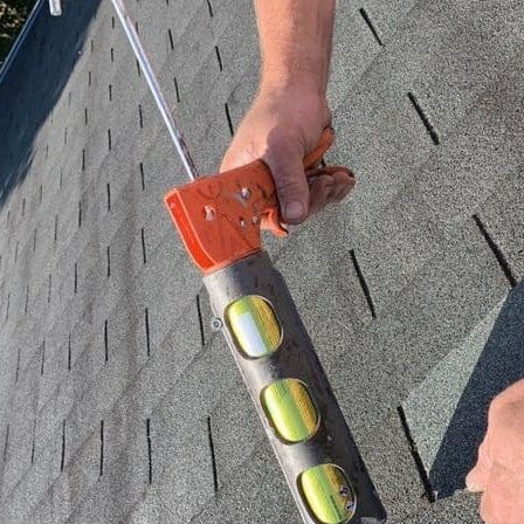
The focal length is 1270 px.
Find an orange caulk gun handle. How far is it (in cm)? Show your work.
Location: (233, 209)
Edge pixels: (184, 242), (333, 135)
Apparent size = √((333 - 184)² + (242 - 135)²) = 183 px
True size ≈ 14.0 cm
Depth = focal length · true size / apparent size = 1270 · 14.0 / 183 = 97.2 cm
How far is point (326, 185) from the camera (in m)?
1.096
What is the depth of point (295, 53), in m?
1.118
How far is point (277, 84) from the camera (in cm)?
110.9
